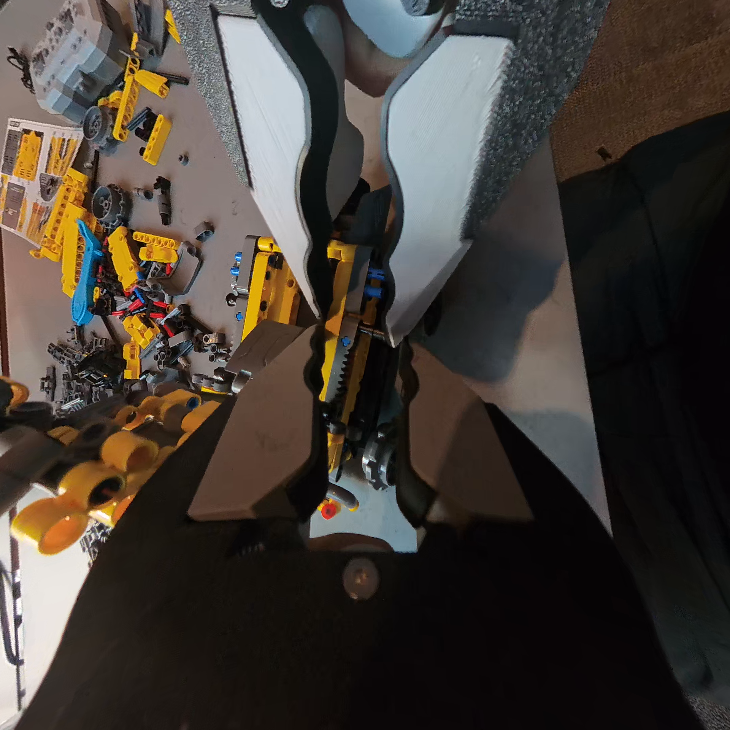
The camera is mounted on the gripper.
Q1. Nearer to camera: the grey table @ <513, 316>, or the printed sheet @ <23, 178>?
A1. The grey table @ <513, 316> and the printed sheet @ <23, 178> differ in depth, and the closer of them is the grey table.

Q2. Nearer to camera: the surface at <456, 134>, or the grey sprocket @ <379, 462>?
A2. The surface at <456, 134> and the grey sprocket @ <379, 462> differ in depth, and the closer of them is the surface at <456, 134>.

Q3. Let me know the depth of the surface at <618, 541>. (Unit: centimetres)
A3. The surface at <618, 541> appears at a camera distance of 23.4 cm.

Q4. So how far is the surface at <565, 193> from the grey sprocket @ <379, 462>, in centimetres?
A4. The estimated distance from the grey sprocket @ <379, 462> to the surface at <565, 193> is 30.1 cm.

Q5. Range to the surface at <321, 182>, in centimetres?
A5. The surface at <321, 182> lies at roughly 10.4 cm from the camera.

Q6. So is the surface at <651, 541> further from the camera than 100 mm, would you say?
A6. yes

